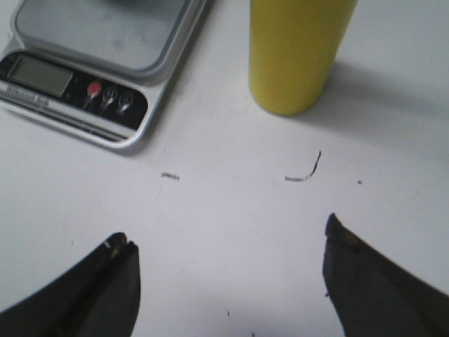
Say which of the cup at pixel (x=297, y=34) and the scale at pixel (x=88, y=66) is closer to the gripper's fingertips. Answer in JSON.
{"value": "cup"}
